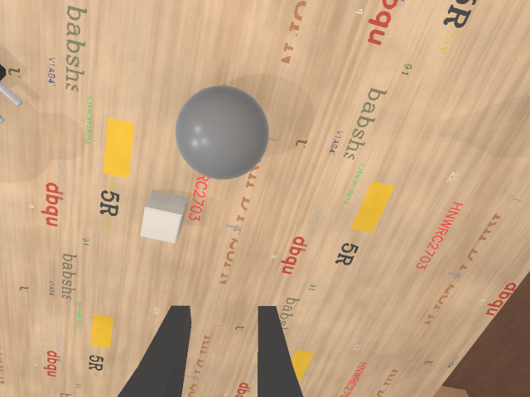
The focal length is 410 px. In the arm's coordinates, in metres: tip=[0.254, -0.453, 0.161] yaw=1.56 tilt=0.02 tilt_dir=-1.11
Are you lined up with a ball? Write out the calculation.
Ball: pixel (222, 132)
Where the gripper would land: (241, 159)
Offset right in the picture ≈ -0.010 m
Offset up in the picture ≈ 0.016 m
Picture right, in the arm's axes = (cos(yaw), sin(yaw)) = (cos(1.56), sin(1.56)) = (0.011, 1.000)
Picture up, in the arm's axes = (-sin(yaw), cos(yaw)) = (-1.000, 0.011)
Move = offset right * picture right + offset up * picture up = -0.010 * (0.011, 1.000) + 0.016 * (-1.000, 0.011) = (-0.016, -0.010) m
Goal = tip + move = (0.254, -0.453) + (-0.016, -0.010) = (0.238, -0.463) m
Distance to move = sqrt((-0.016)^2 + (-0.010)^2) = 0.019 m
Lined up (within 0.02 m)? 0.019 < 0.02, so yes
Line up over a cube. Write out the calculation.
Cube: pixel (163, 217)
Where the gripper would land: (241, 159)
Offset right in the picture ≈ -0.056 m
Offset up in the picture ≈ -0.059 m
Picture right, in the arm's axes = (cos(yaw), sin(yaw)) = (cos(1.56), sin(1.56)) = (0.011, 1.000)
Picture up, in the arm's axes = (-sin(yaw), cos(yaw)) = (-1.000, 0.011)
Move = offset right * picture right + offset up * picture up = -0.056 * (0.011, 1.000) + (-0.059) * (-1.000, 0.011) = (0.058, -0.057) m
Goal = tip + move = (0.254, -0.453) + (0.058, -0.057) = (0.312, -0.510) m
Distance to move = sqrt(0.058^2 + (-0.057)^2) = 0.081 m
Lined up before the move (within 0.02 m)? 0.081 >= 0.02, so no
